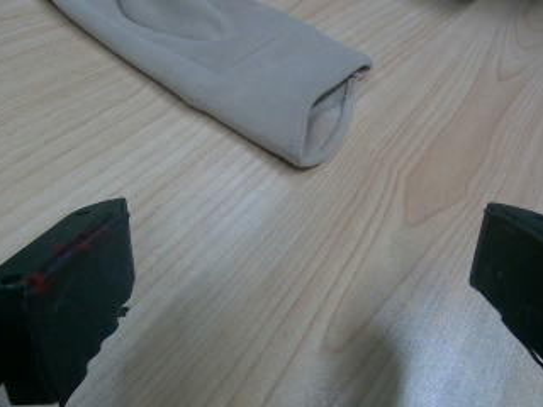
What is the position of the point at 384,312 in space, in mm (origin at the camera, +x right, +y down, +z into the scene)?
(36, 35, 116)

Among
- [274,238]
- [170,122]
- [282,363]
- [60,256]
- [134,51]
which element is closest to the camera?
[60,256]

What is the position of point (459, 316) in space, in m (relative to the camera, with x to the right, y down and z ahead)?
(0.060, 0.036, 0.119)

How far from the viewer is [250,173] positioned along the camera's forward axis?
0.475 feet

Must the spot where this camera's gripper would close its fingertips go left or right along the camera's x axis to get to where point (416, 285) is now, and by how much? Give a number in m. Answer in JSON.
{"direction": "right", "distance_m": 0.040}

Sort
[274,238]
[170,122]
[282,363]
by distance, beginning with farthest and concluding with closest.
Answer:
[170,122] → [274,238] → [282,363]

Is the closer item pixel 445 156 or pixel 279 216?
pixel 279 216

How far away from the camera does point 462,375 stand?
10.7 cm

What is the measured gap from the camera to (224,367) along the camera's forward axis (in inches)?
4.00

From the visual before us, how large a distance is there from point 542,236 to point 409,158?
3.62 inches

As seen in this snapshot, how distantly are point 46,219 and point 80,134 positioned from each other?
1.62 inches

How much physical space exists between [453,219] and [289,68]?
4.20 inches

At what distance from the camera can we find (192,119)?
0.159 m

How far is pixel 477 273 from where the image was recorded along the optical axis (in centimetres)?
9.1

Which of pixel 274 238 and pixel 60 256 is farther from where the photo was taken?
pixel 274 238

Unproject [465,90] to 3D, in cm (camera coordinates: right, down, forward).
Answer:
(10.3, -6.0, 19.6)

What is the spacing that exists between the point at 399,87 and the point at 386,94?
11mm

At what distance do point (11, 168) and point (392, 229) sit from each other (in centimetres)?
14.2

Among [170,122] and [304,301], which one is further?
[170,122]

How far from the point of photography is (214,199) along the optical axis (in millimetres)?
135

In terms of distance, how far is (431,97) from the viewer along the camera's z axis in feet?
0.619

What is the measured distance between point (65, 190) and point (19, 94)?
6.1cm

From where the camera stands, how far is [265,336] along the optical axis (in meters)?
0.108

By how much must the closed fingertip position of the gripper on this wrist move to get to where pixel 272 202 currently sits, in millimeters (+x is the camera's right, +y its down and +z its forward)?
(-8, -8, 24)

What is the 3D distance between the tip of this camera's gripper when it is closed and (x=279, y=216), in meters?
0.022

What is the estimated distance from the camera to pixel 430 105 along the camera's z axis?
184 millimetres

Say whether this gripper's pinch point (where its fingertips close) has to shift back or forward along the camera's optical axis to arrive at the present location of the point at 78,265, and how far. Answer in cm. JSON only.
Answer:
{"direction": "back", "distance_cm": 4.8}
